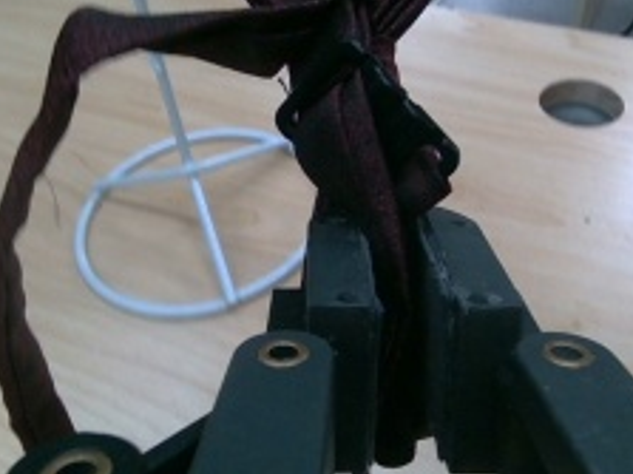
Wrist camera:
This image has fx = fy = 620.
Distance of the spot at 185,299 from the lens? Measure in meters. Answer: 0.297 m
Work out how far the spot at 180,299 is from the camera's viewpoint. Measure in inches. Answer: 11.7 in
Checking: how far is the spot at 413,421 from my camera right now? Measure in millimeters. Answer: 97 mm
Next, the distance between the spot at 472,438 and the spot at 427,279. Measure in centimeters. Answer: 2.2 cm
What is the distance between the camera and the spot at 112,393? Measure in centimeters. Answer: 26.8 cm
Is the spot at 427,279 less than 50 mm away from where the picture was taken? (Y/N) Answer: N
